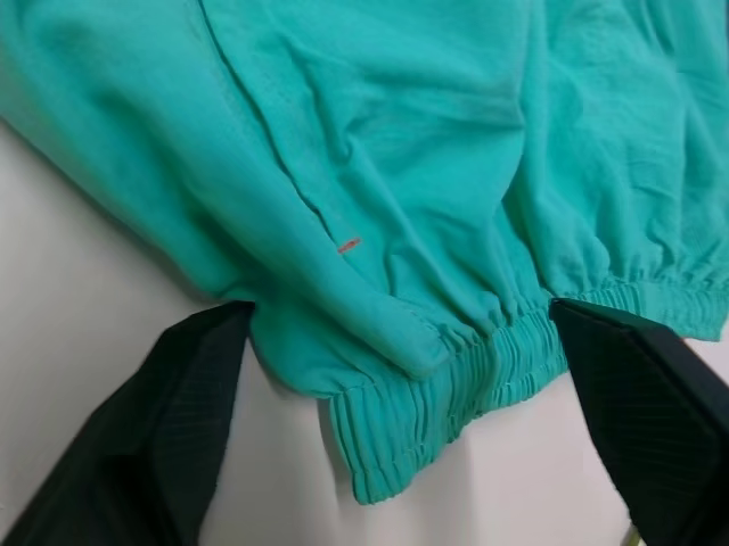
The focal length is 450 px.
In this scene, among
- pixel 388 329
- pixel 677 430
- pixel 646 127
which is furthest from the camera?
pixel 646 127

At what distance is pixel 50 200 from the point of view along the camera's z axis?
0.082 meters

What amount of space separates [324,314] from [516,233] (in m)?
0.062

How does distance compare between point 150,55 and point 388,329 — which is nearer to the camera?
point 150,55

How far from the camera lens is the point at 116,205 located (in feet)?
0.257

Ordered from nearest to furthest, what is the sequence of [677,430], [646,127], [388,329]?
[677,430] < [388,329] < [646,127]

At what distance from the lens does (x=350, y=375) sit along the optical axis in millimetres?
99

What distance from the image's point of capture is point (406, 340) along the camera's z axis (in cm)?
9.8

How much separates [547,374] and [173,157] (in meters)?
0.110

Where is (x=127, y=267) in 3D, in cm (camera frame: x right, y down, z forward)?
(-4.7, -0.1, 9.0)

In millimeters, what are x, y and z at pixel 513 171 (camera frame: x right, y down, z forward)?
(39, -26, 114)

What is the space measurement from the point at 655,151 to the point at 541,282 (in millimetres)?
71

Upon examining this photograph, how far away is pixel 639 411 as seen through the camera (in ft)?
0.230

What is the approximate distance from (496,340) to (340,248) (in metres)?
0.051

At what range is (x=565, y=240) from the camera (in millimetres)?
125

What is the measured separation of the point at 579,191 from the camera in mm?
135

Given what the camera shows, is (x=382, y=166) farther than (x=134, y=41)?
Yes

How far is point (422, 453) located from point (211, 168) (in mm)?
80

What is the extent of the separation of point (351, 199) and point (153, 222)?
0.130ft

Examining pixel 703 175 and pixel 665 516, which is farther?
pixel 703 175

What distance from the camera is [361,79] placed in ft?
0.300

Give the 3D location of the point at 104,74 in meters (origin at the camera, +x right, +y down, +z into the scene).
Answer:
(-0.040, -0.031, 0.068)

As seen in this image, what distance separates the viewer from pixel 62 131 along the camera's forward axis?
7.0 cm
